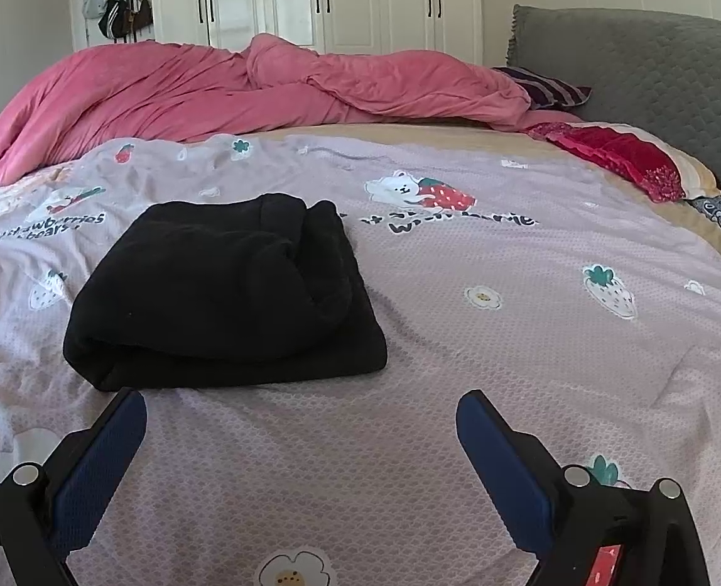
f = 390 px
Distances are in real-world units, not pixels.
How far would I have to move to get from the spot at pixel <200, 138> to the spot at pixel <36, 197> in a straight line? Answer in a sentence.

It's about 51.6 cm.

Along the viewing direction, how far away is the spot at pixel <200, 138>? Answer in a sentence.

The depth is 94.7 cm.

What's nearer the camera in this picture, the spot at pixel <303, 0> or the spot at pixel <370, 326>? Answer in a sentence.

I'd say the spot at pixel <370, 326>.

Nearer to camera: the spot at pixel <235, 280>, or the spot at pixel <531, 112>? Answer in a sentence.

Pretty sure it's the spot at pixel <235, 280>.

What's the distance from my viewpoint to the spot at pixel <421, 378>? Tell me briefly.

23.7 cm.

Work out how far the spot at pixel <36, 197> is from the camera's viewpoint. Answer in a sentence.

I'd say 53.1 cm.

Find the real distance, not the image one, between the spot at pixel <303, 0> and the spot at pixel <370, 326>. Tell me briefly.

Best guess: 274.4 cm.

